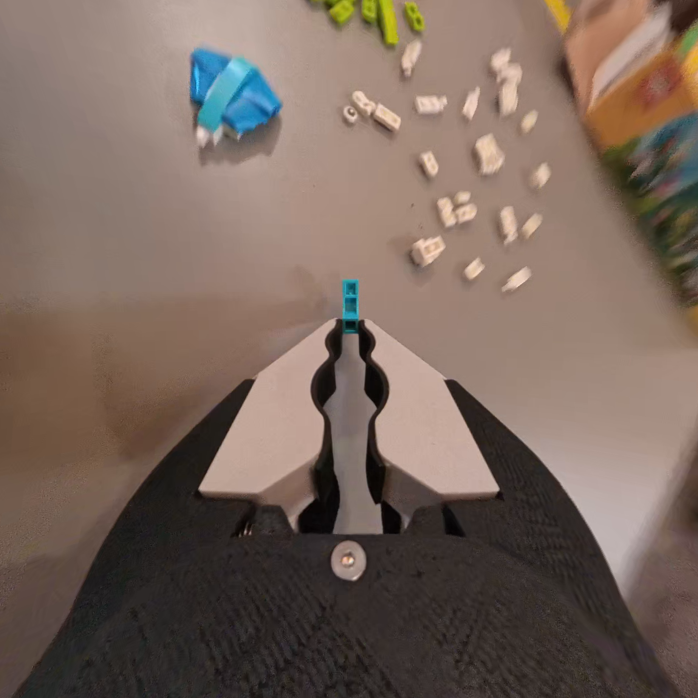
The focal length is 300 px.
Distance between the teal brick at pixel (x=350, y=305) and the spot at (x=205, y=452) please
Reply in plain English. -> Looks like 9.5 cm.
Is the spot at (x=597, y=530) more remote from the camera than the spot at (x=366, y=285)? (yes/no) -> Yes.
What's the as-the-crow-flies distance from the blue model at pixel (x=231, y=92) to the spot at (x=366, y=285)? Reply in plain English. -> It's about 10.9 cm.
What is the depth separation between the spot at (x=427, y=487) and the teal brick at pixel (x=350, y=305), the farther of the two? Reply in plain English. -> I'd say 8.3 cm.
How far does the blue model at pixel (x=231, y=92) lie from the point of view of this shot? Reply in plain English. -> Estimated at 14.1 cm.
